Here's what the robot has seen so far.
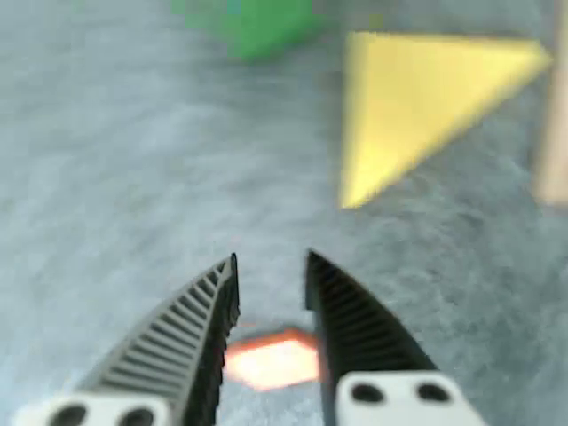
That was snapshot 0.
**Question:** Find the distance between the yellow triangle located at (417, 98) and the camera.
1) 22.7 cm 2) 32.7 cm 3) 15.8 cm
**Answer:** 3

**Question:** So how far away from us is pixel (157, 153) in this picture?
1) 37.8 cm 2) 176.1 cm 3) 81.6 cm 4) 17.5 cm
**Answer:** 4

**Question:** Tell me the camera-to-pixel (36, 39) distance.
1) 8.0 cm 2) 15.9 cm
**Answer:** 2

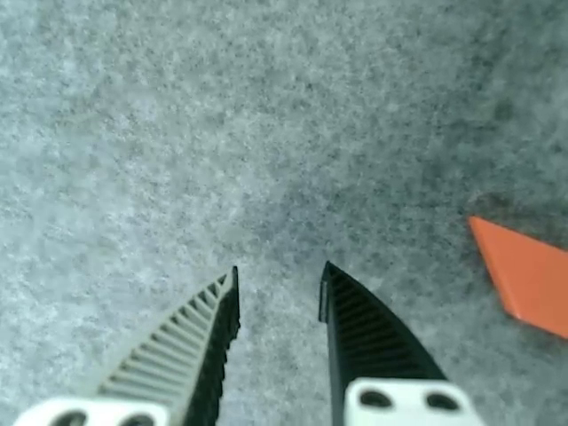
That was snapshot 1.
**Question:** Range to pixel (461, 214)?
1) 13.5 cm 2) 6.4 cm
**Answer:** 1

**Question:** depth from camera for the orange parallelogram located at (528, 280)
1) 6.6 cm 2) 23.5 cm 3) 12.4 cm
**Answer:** 3

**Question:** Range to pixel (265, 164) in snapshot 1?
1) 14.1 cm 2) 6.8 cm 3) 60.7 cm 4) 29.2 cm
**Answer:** 1

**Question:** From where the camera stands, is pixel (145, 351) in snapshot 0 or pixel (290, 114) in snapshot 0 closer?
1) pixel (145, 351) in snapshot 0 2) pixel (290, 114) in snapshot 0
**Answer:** 1

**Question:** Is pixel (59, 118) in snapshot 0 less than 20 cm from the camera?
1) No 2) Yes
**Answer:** 2

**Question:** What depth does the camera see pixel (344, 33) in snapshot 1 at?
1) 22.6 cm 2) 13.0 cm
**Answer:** 2

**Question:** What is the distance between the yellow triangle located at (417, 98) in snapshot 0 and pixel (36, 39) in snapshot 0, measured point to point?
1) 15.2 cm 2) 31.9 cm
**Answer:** 1

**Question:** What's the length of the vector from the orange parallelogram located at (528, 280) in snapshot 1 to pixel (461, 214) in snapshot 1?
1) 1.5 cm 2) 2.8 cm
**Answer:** 2

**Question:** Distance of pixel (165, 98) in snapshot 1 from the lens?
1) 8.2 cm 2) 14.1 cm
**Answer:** 2

